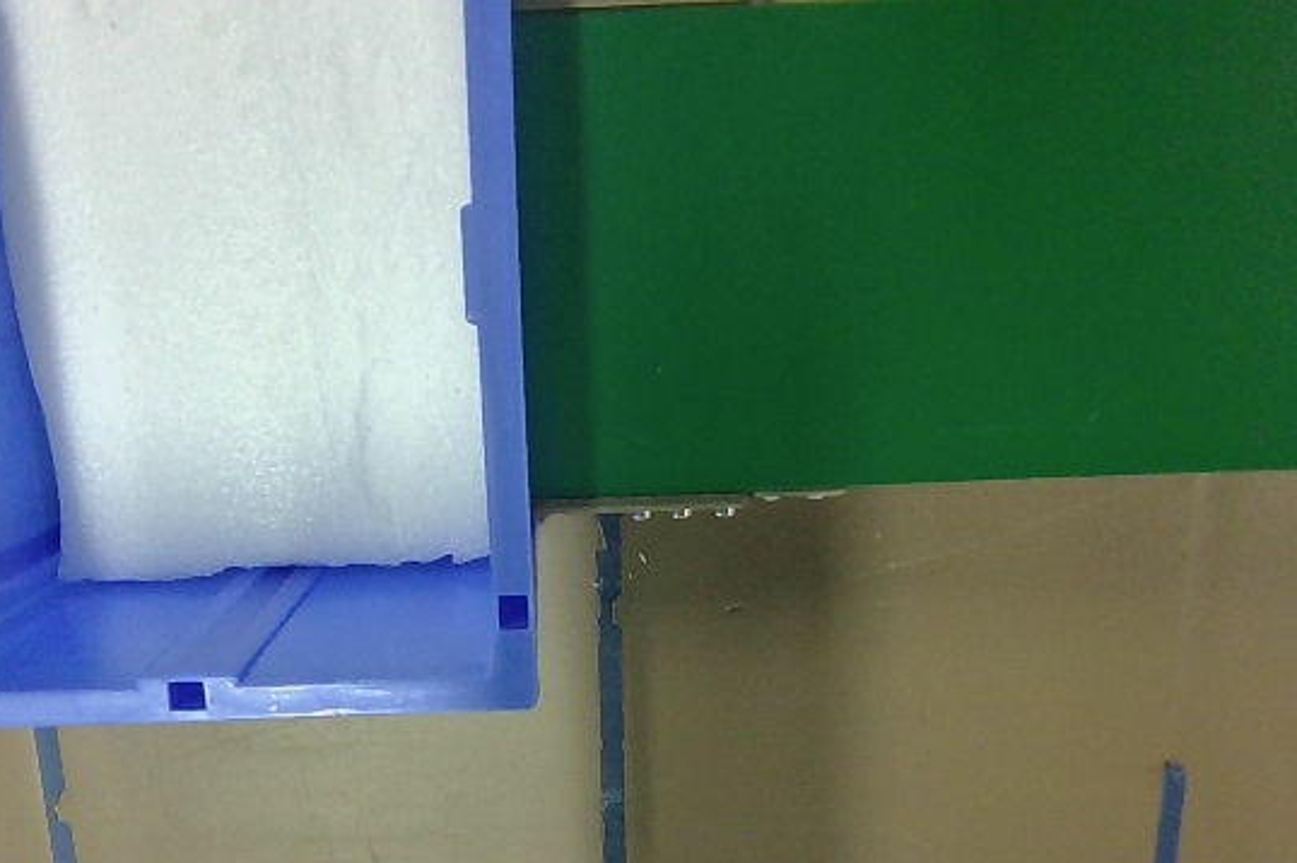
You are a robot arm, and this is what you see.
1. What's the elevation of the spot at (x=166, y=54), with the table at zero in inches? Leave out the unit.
1.4
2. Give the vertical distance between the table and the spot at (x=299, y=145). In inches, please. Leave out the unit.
1.4
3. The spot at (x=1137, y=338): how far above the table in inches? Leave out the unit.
2.9
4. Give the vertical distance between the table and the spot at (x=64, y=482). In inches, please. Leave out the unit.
1.4
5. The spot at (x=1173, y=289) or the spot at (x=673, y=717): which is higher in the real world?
spot at (x=1173, y=289)
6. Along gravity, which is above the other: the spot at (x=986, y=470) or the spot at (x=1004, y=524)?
spot at (x=986, y=470)
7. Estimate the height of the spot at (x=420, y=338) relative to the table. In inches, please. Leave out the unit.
1.4
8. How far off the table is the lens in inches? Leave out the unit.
17.4
